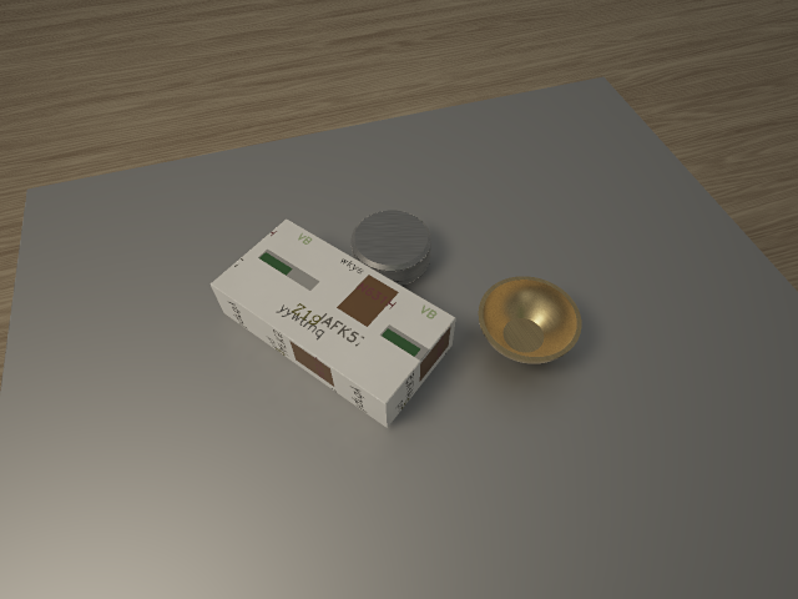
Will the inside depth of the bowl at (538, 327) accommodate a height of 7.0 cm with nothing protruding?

no

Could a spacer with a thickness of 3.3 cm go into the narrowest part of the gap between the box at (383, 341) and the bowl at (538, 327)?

no

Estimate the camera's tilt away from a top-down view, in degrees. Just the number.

36

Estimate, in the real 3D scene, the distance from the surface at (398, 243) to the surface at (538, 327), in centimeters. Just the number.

16.5

